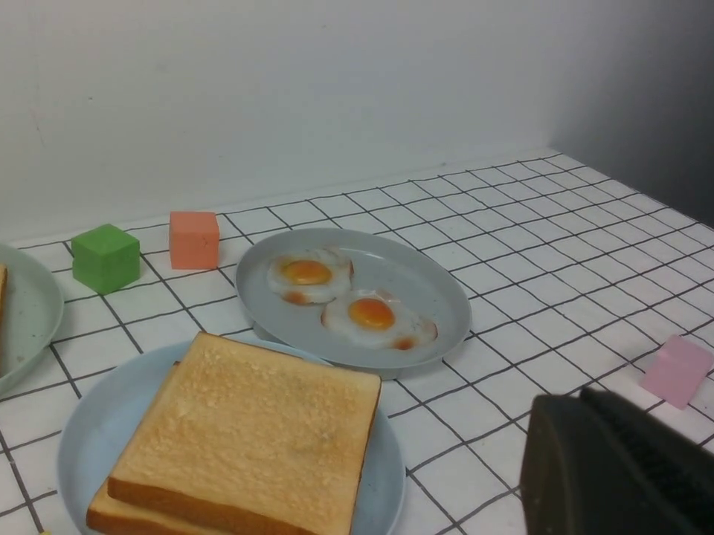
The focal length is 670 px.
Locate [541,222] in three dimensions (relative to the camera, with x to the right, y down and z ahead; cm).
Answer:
(22.7, -5.5, 84.5)

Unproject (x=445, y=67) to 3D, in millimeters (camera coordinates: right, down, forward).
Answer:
(100, -227, 770)

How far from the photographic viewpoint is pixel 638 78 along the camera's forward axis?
104.5 centimetres

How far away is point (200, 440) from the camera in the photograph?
0.35 meters

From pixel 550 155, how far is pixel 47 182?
2.419ft

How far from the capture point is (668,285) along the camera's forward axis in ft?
2.49

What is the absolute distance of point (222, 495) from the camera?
0.32 meters

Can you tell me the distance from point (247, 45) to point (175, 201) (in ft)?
0.52

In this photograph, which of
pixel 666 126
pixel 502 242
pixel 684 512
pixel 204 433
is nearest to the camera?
pixel 684 512

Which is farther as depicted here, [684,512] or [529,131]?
[529,131]

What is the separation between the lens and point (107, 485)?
0.33 m

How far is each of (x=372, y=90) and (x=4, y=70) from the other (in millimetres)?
365

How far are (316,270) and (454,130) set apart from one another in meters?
0.33

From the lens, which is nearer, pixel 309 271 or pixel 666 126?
pixel 309 271

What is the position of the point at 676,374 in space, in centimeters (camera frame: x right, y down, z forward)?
(25.2, 8.5, 54.9)

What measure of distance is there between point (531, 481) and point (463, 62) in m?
0.73

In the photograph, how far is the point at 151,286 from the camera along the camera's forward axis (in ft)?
1.78

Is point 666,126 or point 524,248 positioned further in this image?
point 666,126

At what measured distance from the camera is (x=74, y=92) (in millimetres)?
517

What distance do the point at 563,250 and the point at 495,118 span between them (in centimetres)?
20.2

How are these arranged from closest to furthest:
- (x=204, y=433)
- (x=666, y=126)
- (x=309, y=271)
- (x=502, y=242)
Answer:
(x=204, y=433) → (x=309, y=271) → (x=502, y=242) → (x=666, y=126)

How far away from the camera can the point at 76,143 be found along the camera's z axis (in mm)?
539

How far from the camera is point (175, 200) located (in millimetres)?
626
